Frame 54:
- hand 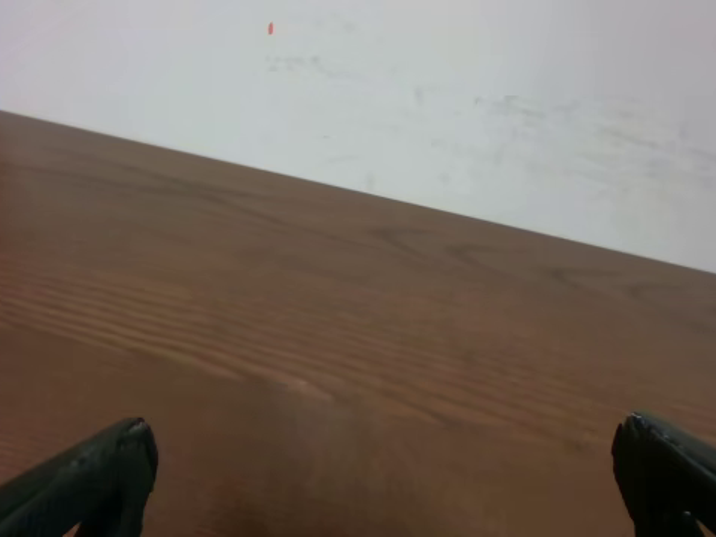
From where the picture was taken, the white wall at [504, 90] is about 20.3 in away.
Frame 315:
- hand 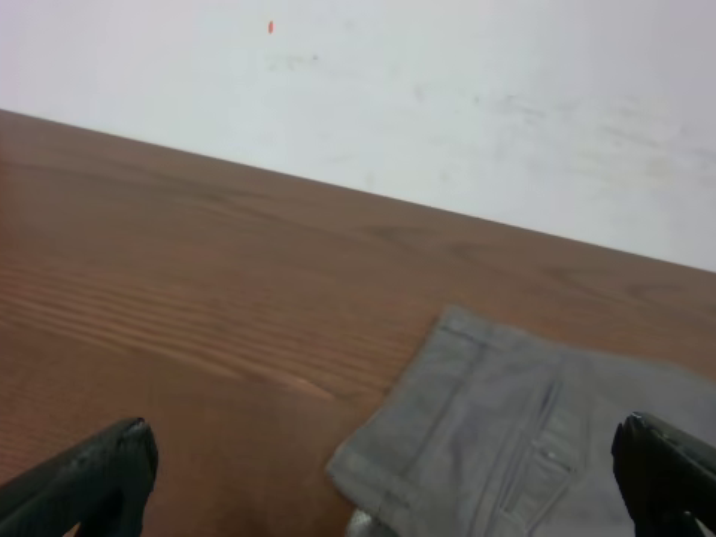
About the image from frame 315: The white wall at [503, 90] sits 20.3 in from the camera.
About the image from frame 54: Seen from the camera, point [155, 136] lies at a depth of 23.6 in.
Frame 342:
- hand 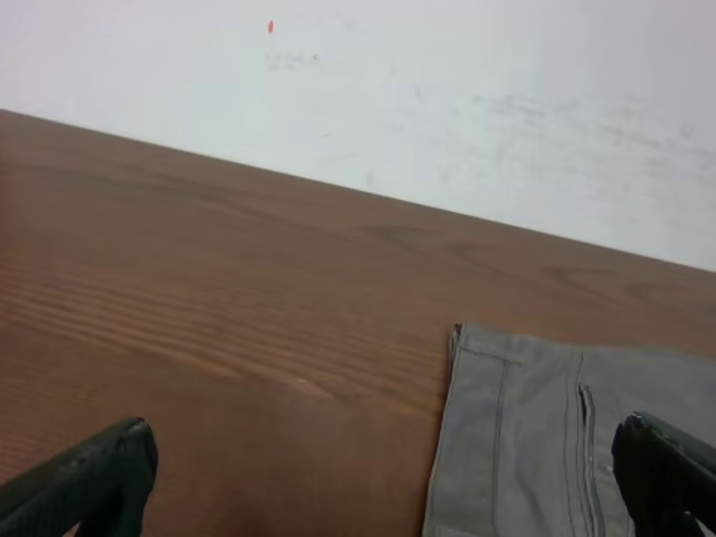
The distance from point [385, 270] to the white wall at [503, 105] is 9.2 in.
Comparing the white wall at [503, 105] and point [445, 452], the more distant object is the white wall at [503, 105].
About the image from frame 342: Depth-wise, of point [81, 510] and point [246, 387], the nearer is point [81, 510].
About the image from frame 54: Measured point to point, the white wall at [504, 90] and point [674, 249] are 11.8 in apart.
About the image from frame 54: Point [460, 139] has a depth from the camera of 21.6 in.
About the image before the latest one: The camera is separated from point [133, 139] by 23.9 in.
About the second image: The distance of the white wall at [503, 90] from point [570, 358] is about 11.6 in.
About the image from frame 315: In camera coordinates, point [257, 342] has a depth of 14.0 in.
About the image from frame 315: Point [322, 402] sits 12.5 in from the camera.
